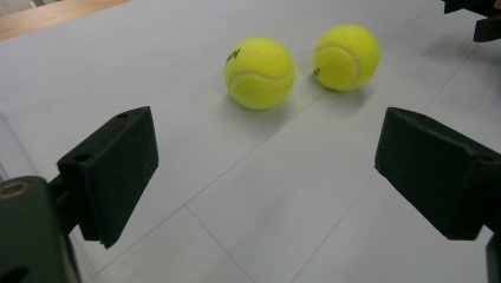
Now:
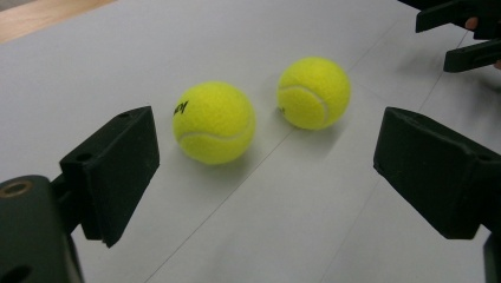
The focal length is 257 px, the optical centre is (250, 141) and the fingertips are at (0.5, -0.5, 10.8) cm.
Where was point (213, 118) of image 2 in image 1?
[262, 60]
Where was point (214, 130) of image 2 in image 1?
[262, 70]
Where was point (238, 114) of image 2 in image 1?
[282, 60]
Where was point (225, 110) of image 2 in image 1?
[272, 55]
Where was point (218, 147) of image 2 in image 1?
[264, 87]
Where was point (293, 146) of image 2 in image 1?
[324, 105]
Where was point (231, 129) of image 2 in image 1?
[276, 71]
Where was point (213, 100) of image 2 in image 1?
[262, 47]
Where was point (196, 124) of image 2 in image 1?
[247, 65]
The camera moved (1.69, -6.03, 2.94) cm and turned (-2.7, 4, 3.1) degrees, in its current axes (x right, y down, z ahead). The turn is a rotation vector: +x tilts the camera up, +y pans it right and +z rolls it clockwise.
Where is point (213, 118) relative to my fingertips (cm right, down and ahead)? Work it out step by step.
Match in image 1: (262, 60)
Lens distortion: small
Corrected for the turn = (262, 60) rotated by (2.7, -4, -3.1) degrees = (239, 46)
Parallax in y = 46 - 118 = -72 px
Pixels from centre = 46 - 141 = -95 px
Depth = (focal length * move down - pixels from centre * move ahead) / parallax = (257 * (-6.03) - (-95) * 2.94) / (-72) = (-1549.71 - (-279.3)) / (-72) = -1270.41 / (-72) = 17.6 cm
Right of the camera = (x - centre x) * depth / focal length = (213 - 250) * 17.6 / 257 = -2.5 cm
Down from the camera = (y - centre y) * depth / focal length = (118 - 141) * 17.6 / 257 = -1.6 cm
From the fingertips = (right, down, depth) - fingertips = (-2.5, -1.6, 17.6) - (0.5, -0.5, 10.8) = (-3.0, -1.1, 6.8) cm
Between the fingers? no
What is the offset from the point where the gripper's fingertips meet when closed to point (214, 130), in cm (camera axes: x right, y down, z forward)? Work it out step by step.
Match in image 1: (262, 70)
Lens distortion: small
Corrected for the turn = (262, 70) rotated by (2.7, -4, -3.1) degrees = (240, 57)
Parallax in y = 57 - 130 = -73 px
Pixels from centre = 57 - 141 = -84 px
Depth = (focal length * move down - pixels from centre * move ahead) / parallax = (257 * (-6.03) - (-84) * 2.94) / (-73) = (-1549.71 - (-246.96)) / (-73) = -1302.75 / (-73) = 17.8 cm
Right of the camera = (x - centre x) * depth / focal length = (214 - 250) * 17.8 / 257 = -2.5 cm
Down from the camera = (y - centre y) * depth / focal length = (130 - 141) * 17.8 / 257 = -0.8 cm
From the fingertips = (right, down, depth) - fingertips = (-2.5, -0.8, 17.8) - (0.5, -0.5, 10.8) = (-3.0, -0.3, 7.0) cm
Between the fingers? no
